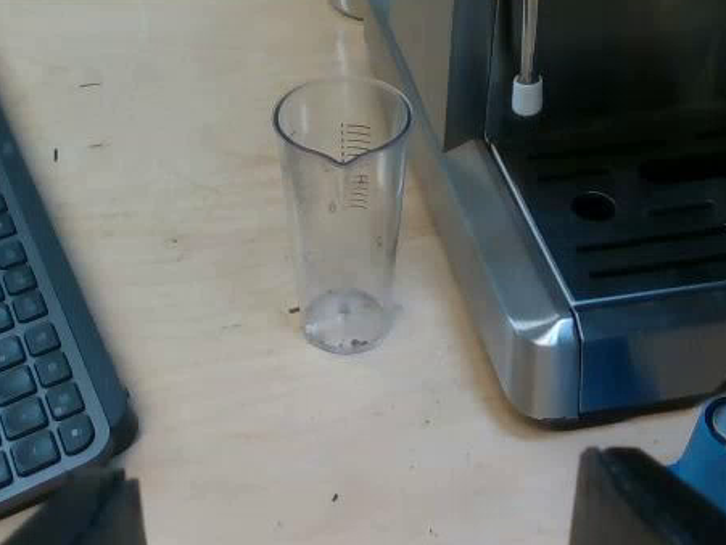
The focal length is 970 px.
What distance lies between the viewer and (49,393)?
395 mm

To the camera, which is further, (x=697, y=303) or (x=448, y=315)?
(x=448, y=315)

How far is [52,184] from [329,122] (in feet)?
0.652

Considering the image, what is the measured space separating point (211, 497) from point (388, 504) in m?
0.070

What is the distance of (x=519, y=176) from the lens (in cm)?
43.7

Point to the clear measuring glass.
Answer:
(343,214)

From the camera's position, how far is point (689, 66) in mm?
456

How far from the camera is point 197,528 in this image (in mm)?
371

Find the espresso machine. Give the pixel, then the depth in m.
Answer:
(512, 303), 0.385 m

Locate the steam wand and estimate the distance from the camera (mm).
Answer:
(525, 81), 423 mm

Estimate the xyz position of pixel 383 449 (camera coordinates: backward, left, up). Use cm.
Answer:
(-39.8, -0.9, -7.3)

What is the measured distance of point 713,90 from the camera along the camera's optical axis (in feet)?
1.537

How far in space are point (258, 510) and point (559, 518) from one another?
0.381 feet

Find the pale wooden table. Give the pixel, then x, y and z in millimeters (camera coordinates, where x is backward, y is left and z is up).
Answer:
(222, 431), at (-404, 59, -67)

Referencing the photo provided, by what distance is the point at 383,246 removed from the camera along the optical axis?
1.319ft

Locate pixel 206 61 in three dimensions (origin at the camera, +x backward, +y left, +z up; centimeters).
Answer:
(-61.2, 9.7, 13.1)

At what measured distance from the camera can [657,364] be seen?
1.260 ft

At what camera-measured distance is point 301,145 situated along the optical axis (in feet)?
1.174

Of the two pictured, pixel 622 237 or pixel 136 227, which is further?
pixel 136 227

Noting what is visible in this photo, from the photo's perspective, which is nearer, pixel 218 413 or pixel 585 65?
pixel 218 413
